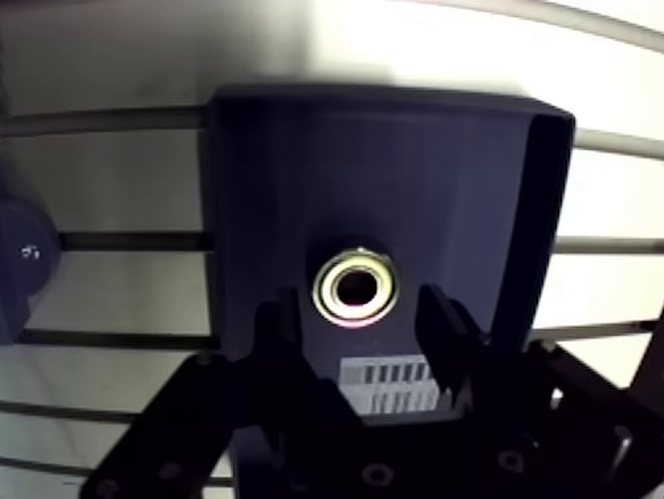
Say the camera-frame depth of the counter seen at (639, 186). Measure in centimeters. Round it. About 21 cm
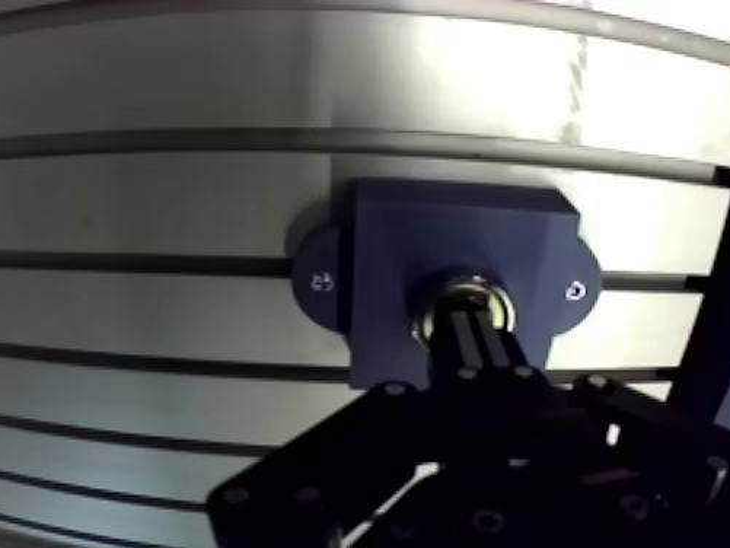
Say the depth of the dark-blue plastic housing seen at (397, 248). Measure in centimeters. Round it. About 18 cm
